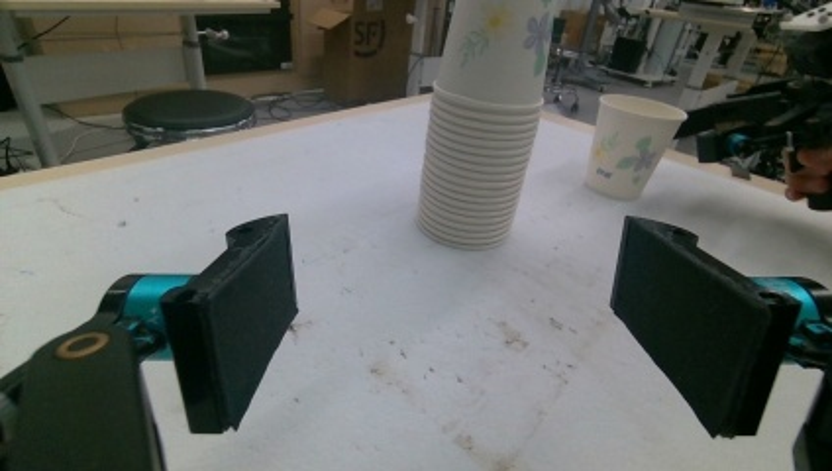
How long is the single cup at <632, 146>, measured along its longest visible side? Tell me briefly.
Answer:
My estimate is 0.099 metres.
